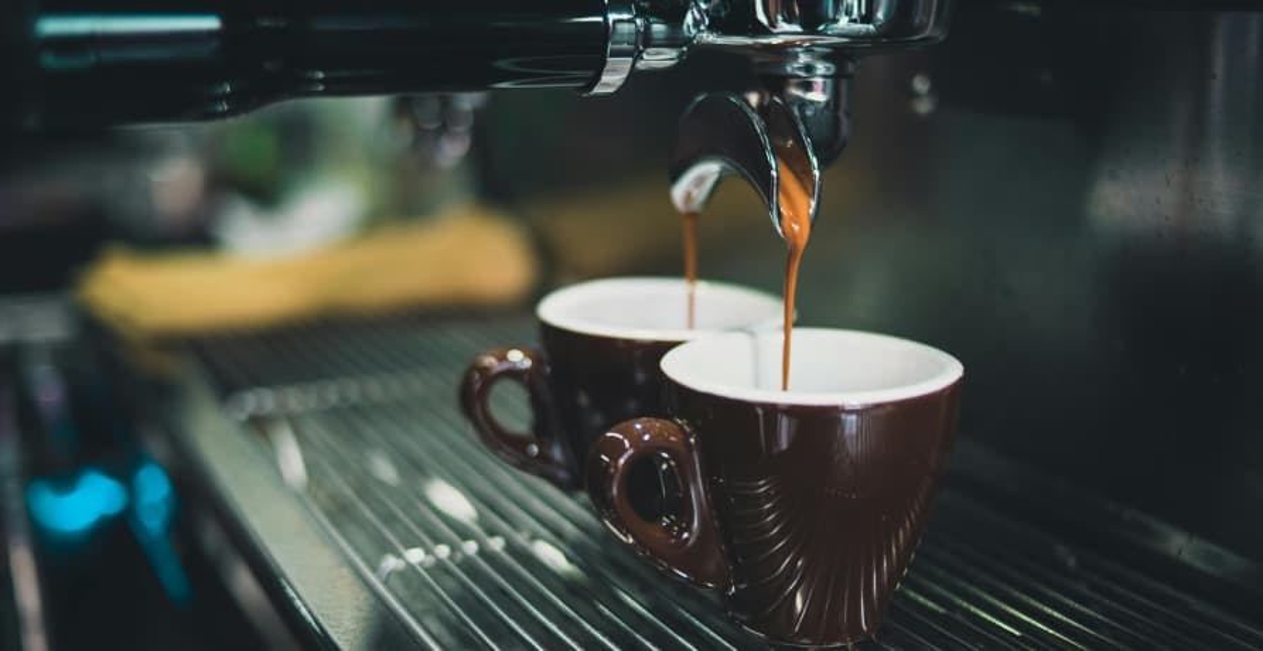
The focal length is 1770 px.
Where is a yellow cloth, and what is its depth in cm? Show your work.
Location: (317, 279)
Opposite edges: (84, 300), (533, 258)
Span in the image = sqrt((533 - 84)^2 + (300 - 258)^2) = 451 px
Actual span ≈ 17.8 cm
Distance = focal length * actual span / span in the image = 1770 * 17.8 / 451 = 69.9 cm
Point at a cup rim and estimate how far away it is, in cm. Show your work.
Location: (818, 398)
Opposite edges: (662, 372), (962, 375)
Span in the image = sqrt((962 - 662)^2 + (375 - 372)^2) = 300 px
Actual span ≈ 6.4 cm
Distance = focal length * actual span / span in the image = 1770 * 6.4 / 300 = 37.8 cm
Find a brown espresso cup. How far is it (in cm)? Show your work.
Location: (598, 363)
Opposite edges: (480, 436), (751, 289)
Span in the image = sqrt((751 - 480)^2 + (436 - 289)^2) = 308 px
Actual span ≈ 7.9 cm
Distance = focal length * actual span / span in the image = 1770 * 7.9 / 308 = 45.4 cm
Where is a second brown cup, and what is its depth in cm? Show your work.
Location: (791, 473)
Opposite edges: (615, 532), (955, 419)
Span in the image = sqrt((955 - 615)^2 + (532 - 419)^2) = 358 px
Actual span ≈ 7.8 cm
Distance = focal length * actual span / span in the image = 1770 * 7.8 / 358 = 38.6 cm
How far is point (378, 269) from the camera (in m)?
0.702
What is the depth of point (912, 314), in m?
0.499
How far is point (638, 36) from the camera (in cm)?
38.5
